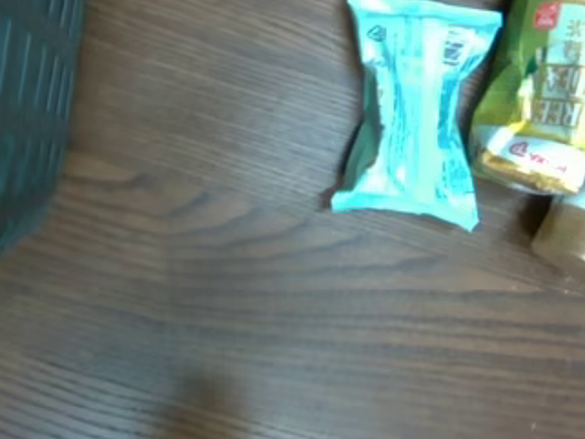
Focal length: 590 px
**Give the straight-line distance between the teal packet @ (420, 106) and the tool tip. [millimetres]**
250

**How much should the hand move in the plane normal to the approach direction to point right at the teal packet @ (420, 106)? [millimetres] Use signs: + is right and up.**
79, -48

